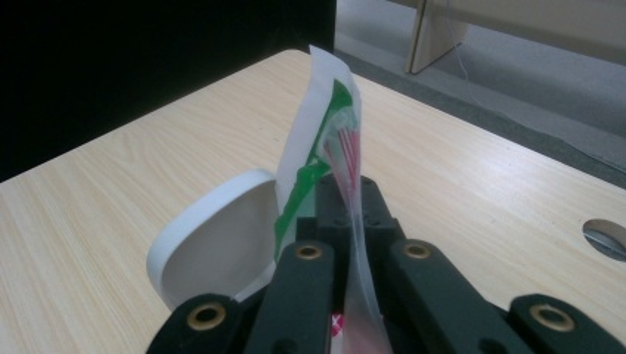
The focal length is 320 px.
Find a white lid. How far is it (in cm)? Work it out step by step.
Location: (211, 250)
Opposite edges: (157, 292), (276, 212)
Apparent span = √((276 - 157)² + (292 - 212)²) = 143 px
Physical span ≈ 6.3 cm
Depth = focal length · physical span / apparent span = 320 · 6.3 / 143 = 14.1 cm
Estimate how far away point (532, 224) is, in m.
0.330
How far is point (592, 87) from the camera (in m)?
1.720
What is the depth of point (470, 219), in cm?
33.7
